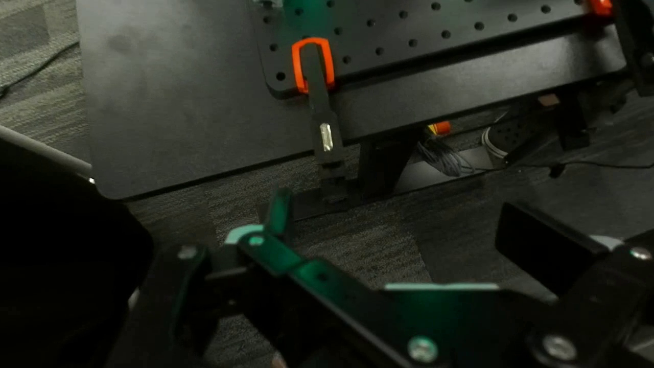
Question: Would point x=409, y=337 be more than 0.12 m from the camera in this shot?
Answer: no

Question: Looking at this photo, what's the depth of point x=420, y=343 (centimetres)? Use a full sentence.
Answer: In camera coordinates, point x=420, y=343 has a depth of 6.8 cm.

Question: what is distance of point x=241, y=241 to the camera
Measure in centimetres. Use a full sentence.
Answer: Point x=241, y=241 appears at a camera distance of 11.3 cm.

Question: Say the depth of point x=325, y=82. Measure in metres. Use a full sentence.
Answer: The range from the camera to point x=325, y=82 is 0.313 m.

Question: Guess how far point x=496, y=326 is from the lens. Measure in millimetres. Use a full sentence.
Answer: Seen from the camera, point x=496, y=326 lies at a depth of 83 mm.

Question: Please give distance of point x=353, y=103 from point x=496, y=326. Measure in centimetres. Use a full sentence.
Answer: Measured in 3D, the distance from point x=353, y=103 to point x=496, y=326 is 27.0 cm.

